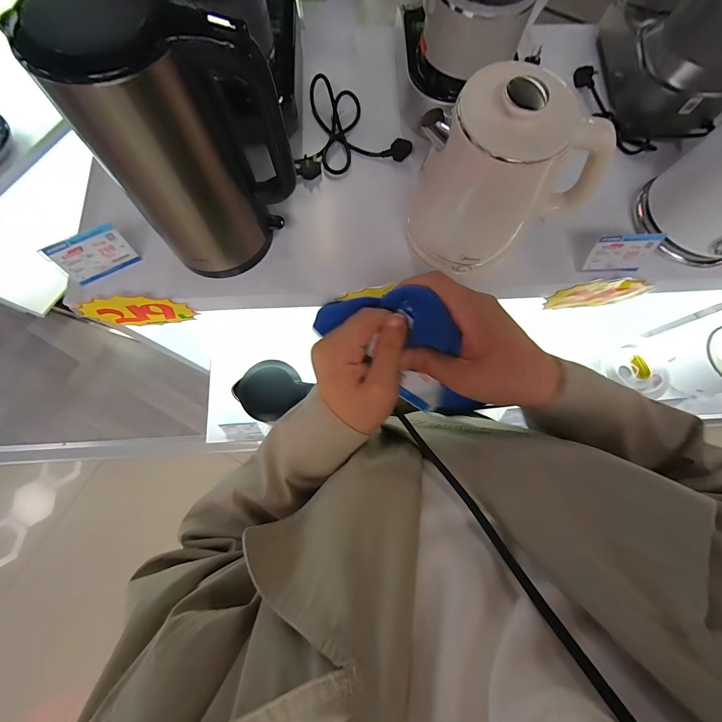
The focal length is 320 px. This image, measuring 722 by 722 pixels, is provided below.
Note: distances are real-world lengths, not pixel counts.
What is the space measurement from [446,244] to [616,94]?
0.492m

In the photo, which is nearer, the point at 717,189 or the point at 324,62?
the point at 717,189

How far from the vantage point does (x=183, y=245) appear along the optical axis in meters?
0.458

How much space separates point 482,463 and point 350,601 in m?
0.121

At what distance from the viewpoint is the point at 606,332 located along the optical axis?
1.115 metres

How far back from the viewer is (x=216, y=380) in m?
0.898

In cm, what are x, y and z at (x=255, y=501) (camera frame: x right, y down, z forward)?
(-9.0, 11.9, 27.5)

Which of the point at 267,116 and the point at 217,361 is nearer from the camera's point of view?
the point at 267,116

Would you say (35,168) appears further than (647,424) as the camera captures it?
Yes

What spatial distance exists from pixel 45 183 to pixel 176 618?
1631 millimetres

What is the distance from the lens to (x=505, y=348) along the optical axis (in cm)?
23.0

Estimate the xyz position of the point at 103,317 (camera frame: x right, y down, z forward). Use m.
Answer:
(-0.430, -0.072, 0.541)

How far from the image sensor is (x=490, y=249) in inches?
17.97

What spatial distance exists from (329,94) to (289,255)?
0.982ft

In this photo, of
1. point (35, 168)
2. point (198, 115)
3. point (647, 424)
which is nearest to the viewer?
point (647, 424)

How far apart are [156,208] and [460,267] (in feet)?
1.352

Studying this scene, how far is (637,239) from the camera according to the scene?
1.583ft

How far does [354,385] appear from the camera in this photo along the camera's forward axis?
0.234 meters

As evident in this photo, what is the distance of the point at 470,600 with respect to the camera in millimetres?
160

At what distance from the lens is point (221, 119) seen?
34.4cm

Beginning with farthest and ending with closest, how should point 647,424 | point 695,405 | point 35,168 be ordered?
point 35,168 → point 695,405 → point 647,424

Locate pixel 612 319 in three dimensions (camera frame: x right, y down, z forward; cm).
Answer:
(84.8, -14.1, 109.5)

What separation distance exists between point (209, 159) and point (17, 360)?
5.737 ft
